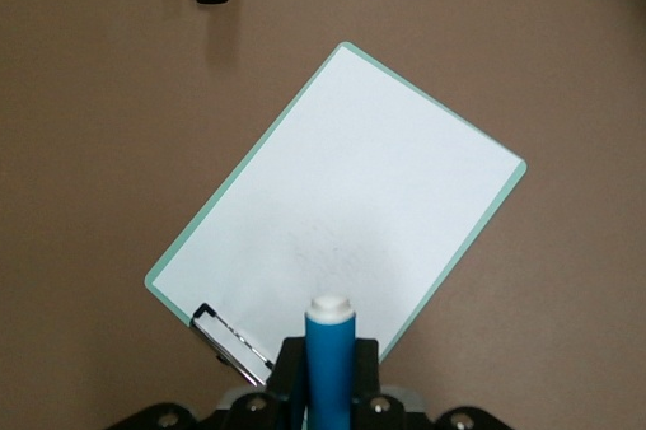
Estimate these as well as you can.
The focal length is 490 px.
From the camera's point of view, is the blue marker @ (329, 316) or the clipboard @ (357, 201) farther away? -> the clipboard
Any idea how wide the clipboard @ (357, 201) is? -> 30.6 cm
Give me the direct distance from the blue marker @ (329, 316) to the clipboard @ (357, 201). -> 31.2 cm
